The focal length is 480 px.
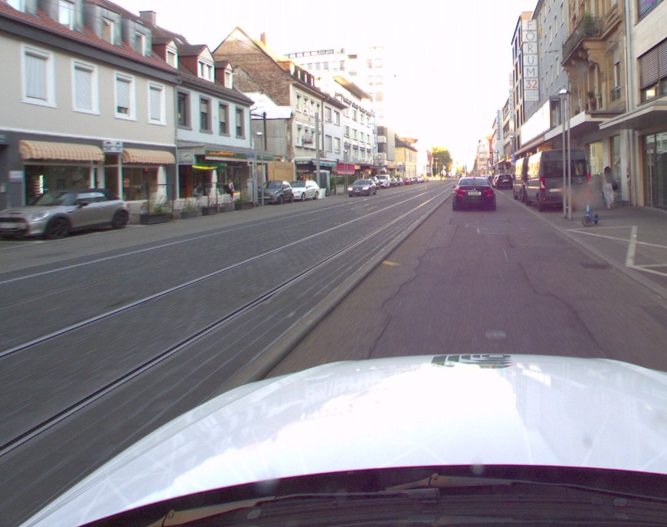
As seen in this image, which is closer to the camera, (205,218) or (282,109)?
(205,218)

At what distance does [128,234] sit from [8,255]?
4167 millimetres

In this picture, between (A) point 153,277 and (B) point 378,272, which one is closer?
(B) point 378,272

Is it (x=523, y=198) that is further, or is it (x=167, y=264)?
(x=523, y=198)

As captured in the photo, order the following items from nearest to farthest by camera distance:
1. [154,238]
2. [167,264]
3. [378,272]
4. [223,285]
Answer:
1. [223,285]
2. [378,272]
3. [167,264]
4. [154,238]

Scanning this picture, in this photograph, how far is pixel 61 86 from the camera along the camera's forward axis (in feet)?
72.8

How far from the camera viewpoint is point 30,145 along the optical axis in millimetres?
20958

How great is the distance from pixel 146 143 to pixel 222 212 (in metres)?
5.40

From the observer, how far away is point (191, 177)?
3114cm

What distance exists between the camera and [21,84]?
2060cm

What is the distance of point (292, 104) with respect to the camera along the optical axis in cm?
4548

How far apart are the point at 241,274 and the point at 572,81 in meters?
24.1

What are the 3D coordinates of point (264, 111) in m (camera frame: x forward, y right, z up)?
(45.90, -6.02, 13.80)

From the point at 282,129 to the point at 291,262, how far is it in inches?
1524

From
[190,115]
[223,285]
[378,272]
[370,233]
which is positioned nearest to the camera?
[223,285]

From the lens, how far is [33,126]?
21.2 m

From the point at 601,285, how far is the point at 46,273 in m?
9.03

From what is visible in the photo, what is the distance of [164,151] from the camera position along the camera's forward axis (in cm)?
2863

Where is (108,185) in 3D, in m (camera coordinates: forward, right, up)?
(30.33, -11.69, 4.52)

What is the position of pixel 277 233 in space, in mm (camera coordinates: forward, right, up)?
(14094, -1360, 859)

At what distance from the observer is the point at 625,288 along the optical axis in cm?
600

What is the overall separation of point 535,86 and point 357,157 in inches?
1377

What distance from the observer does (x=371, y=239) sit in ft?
38.4
